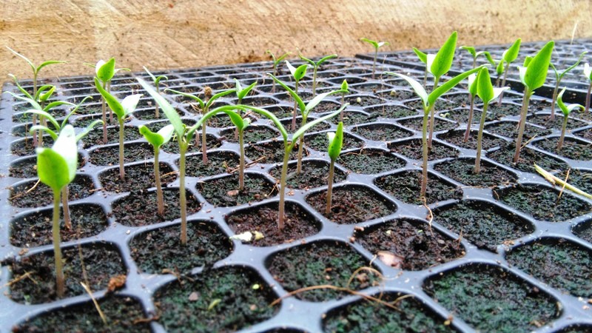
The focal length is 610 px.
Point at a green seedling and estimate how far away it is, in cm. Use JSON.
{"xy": [57, 180], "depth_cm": 20.3}
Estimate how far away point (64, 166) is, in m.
0.200
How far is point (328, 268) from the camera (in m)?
0.231
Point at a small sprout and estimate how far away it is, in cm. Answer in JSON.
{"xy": [531, 83], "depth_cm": 31.0}
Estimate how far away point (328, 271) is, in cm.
23.0
